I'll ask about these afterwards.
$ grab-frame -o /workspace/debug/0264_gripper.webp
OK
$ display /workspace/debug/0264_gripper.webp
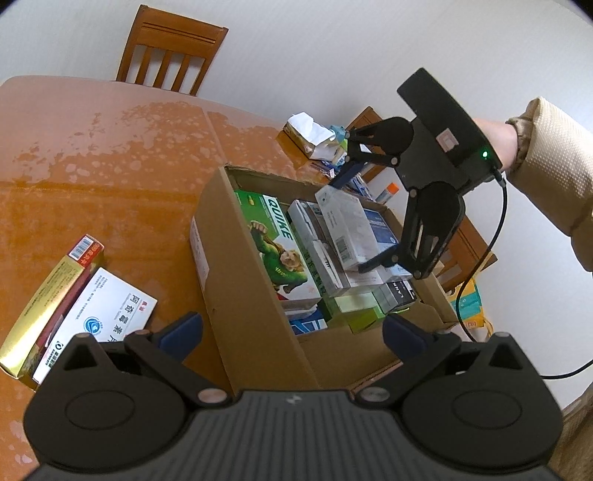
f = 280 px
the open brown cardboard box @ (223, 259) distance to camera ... 0.218 m
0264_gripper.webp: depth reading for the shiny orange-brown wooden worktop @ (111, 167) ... 0.293 m
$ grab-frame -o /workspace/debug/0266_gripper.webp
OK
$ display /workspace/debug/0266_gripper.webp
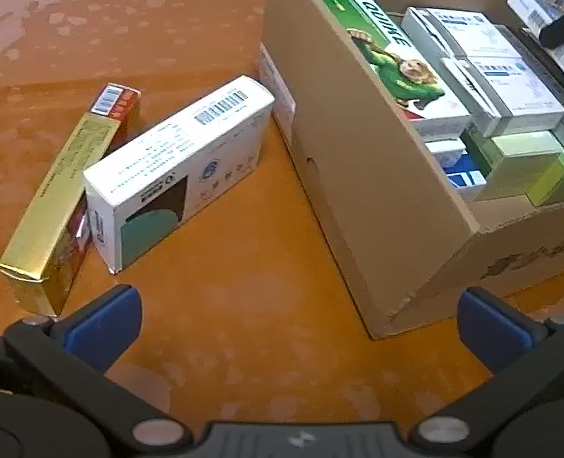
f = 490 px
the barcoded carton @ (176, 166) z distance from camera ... 0.223 m
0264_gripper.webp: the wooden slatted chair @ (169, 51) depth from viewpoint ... 0.772 m
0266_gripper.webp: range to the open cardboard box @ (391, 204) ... 0.219 m
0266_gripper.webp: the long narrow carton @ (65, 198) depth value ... 0.220 m
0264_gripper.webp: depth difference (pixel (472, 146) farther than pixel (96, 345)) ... 0.070 m
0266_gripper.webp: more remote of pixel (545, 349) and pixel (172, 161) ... pixel (172, 161)
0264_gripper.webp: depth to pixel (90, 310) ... 0.166 m
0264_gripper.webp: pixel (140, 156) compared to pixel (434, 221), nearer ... pixel (434, 221)
